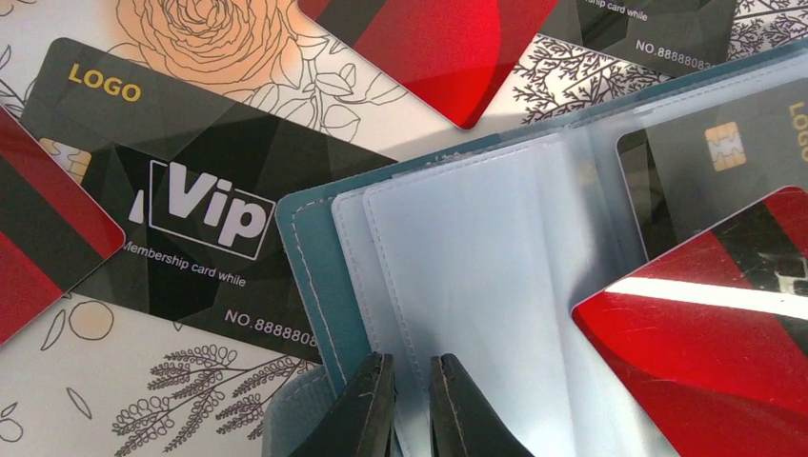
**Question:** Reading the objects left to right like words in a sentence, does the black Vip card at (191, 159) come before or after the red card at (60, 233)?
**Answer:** after

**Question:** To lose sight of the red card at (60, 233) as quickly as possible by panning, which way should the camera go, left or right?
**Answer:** right

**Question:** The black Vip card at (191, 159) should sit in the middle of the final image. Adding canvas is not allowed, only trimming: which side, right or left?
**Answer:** right

